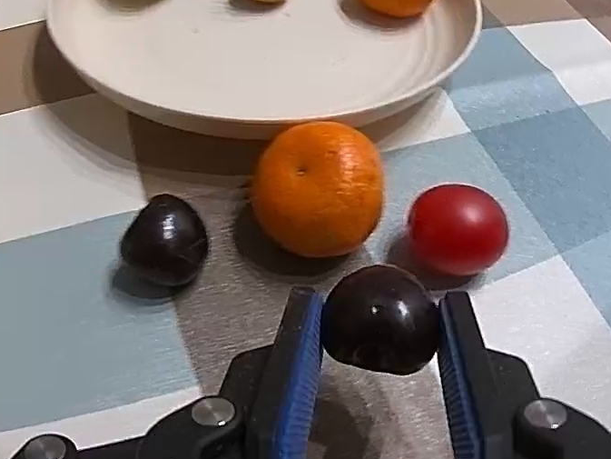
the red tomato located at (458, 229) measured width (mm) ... 31
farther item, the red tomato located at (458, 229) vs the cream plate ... cream plate
